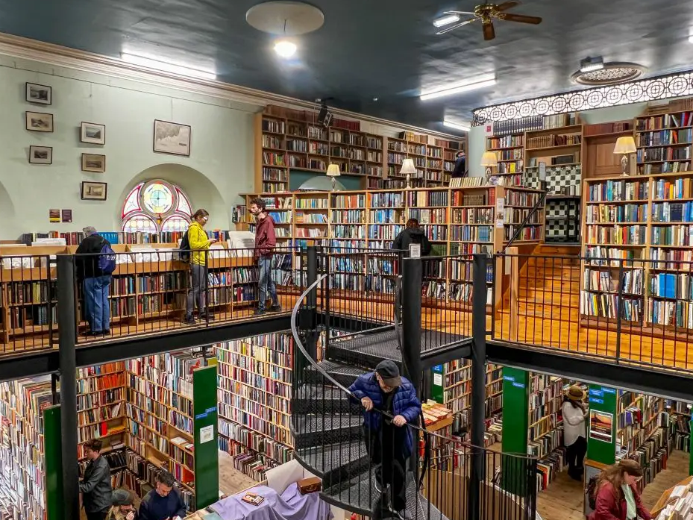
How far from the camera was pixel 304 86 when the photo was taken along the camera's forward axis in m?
9.73

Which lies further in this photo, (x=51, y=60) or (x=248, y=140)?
(x=248, y=140)

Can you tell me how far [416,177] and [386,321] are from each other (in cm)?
723

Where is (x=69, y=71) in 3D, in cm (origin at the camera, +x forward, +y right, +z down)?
(784, -421, -285)

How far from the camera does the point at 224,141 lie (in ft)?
32.3

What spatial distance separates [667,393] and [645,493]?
362 centimetres

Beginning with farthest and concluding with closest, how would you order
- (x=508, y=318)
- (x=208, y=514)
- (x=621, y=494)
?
(x=508, y=318) > (x=208, y=514) > (x=621, y=494)

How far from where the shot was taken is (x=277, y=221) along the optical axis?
10.2 meters

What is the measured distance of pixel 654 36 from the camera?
24.0ft

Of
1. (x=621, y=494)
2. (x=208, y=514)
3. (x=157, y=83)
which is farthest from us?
(x=157, y=83)

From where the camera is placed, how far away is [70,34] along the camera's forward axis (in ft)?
23.3

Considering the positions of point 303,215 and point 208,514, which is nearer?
point 208,514

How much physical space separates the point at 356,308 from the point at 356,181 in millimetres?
5218

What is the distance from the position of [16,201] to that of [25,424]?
317cm

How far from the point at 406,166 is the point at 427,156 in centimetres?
386

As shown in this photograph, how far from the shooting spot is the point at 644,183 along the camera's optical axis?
6.70m

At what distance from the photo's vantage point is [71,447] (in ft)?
16.8

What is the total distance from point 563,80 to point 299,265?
5960 millimetres

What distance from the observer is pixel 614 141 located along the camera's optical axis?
401 inches

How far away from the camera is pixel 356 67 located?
8537 millimetres

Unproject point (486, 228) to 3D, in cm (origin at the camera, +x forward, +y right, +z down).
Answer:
(788, 211, -47)

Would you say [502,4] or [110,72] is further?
[110,72]

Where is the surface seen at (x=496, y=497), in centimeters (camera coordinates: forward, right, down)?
(616, 176, 280)
